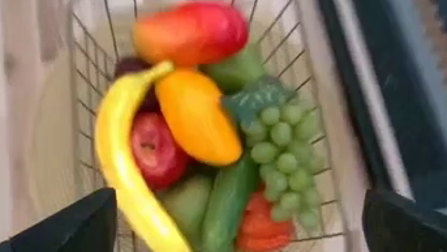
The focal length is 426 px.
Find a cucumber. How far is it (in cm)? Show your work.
Pixel: (229, 204)
Edges: (210, 195), (244, 207)
Span in the image = √((244 − 210)² + (207 − 195)²) = 36 px
Real span ≈ 3.2 cm
Distance = focal length × real span ÷ span in the image = 426 × 3.2 ÷ 36 = 37.9 cm
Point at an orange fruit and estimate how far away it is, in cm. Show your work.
Pixel: (197, 118)
Edges: (171, 132), (222, 106)
Span in the image = √((222 − 171)² + (132 − 106)²) = 57 px
Real span ≈ 5.0 cm
Distance = focal length × real span ÷ span in the image = 426 × 5.0 ÷ 57 = 37.4 cm
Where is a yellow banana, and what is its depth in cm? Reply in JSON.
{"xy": [121, 172], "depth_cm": 35.9}
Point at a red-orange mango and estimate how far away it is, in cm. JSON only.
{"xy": [190, 31], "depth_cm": 38.9}
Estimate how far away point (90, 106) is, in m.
0.486
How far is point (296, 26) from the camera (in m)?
0.529
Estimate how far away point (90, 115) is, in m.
0.482
